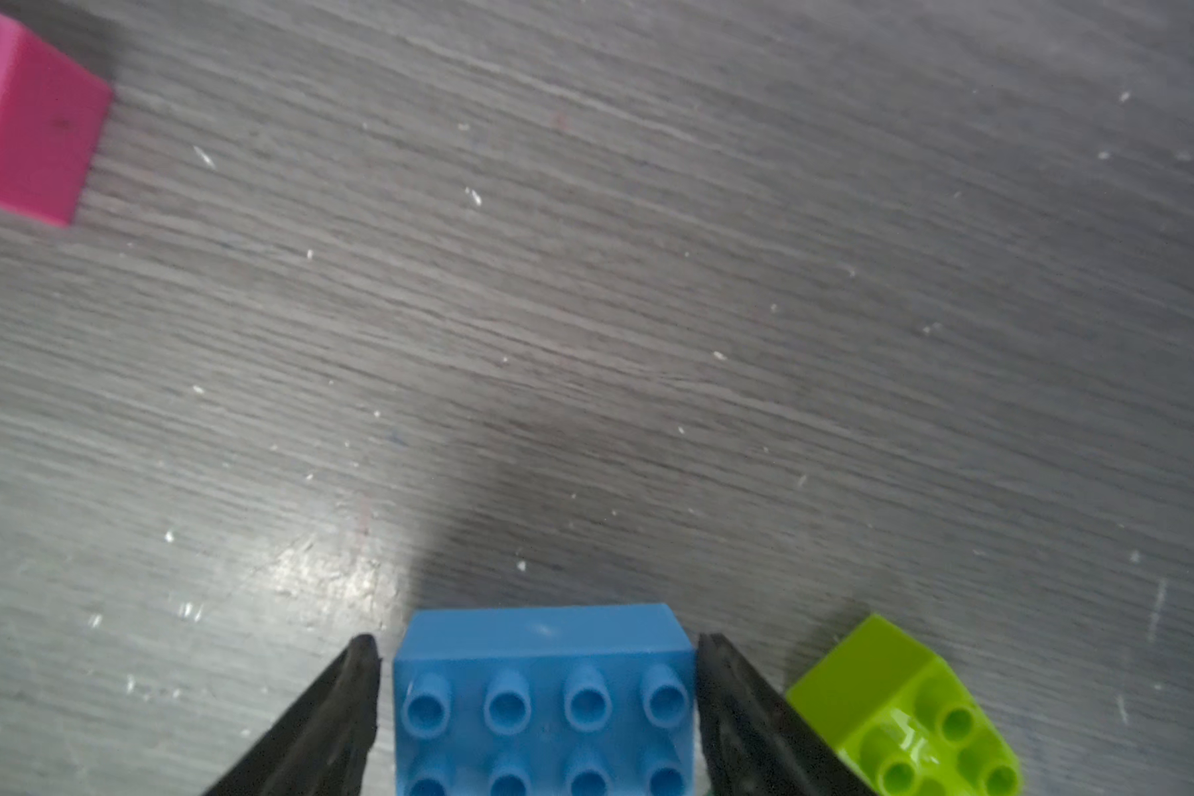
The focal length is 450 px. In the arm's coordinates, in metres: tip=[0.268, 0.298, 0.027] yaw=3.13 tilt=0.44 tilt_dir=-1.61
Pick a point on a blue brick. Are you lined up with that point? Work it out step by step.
Blue brick: pixel (543, 700)
Spot straight below the gripper: (557, 655)
Gap right in the picture ≈ -0.003 m
Gap up in the picture ≈ -0.001 m
Picture right, in the arm's axes = (cos(yaw), sin(yaw)) = (cos(3.13), sin(3.13)) = (-1.000, 0.012)
Picture up, in the arm's axes = (-sin(yaw), cos(yaw)) = (-0.012, -1.000)
Move = gap right × picture right + gap up × picture up = -0.003 × (-1.000, 0.012) + (-0.001) × (-0.012, -1.000) = (0.003, 0.001) m
Goal = tip + move = (0.268, 0.298) + (0.003, 0.001) = (0.271, 0.299) m
Length of the move = √(0.003² + 0.001²) = 0.003 m
Lined up (within 0.02 m)? 0.003 < 0.02, so yes
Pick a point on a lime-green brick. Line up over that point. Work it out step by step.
Lime-green brick: pixel (884, 700)
Spot straight below the gripper: (557, 655)
Gap right in the picture ≈ 0.072 m
Gap up in the picture ≈ -0.010 m
Picture right, in the arm's axes = (cos(yaw), sin(yaw)) = (cos(3.13), sin(3.13)) = (-1.000, 0.012)
Picture up, in the arm's axes = (-sin(yaw), cos(yaw)) = (-0.012, -1.000)
Move = gap right × picture right + gap up × picture up = 0.072 × (-1.000, 0.012) + (-0.010) × (-0.012, -1.000) = (-0.072, 0.011) m
Goal = tip + move = (0.268, 0.298) + (-0.072, 0.011) = (0.196, 0.309) m
Length of the move = √((-0.072)² + 0.011²) = 0.073 m
Lined up before moving (within 0.02 m)? 0.073 ≥ 0.02, so no
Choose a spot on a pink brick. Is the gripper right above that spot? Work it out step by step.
Pink brick: pixel (30, 167)
Spot straight below the gripper: (557, 655)
Gap right in the picture ≈ -0.105 m
Gap up in the picture ≈ 0.093 m
Picture right, in the arm's axes = (cos(yaw), sin(yaw)) = (cos(3.13), sin(3.13)) = (-1.000, 0.012)
Picture up, in the arm's axes = (-sin(yaw), cos(yaw)) = (-0.012, -1.000)
Move = gap right × picture right + gap up × picture up = -0.105 × (-1.000, 0.012) + 0.093 × (-0.012, -1.000) = (0.104, -0.094) m
Goal = tip + move = (0.268, 0.298) + (0.104, -0.094) = (0.372, 0.204) m
Length of the move = √(0.104² + (-0.094)²) = 0.140 m
Lined up (within 0.02 m)? 0.140 ≥ 0.02, so no
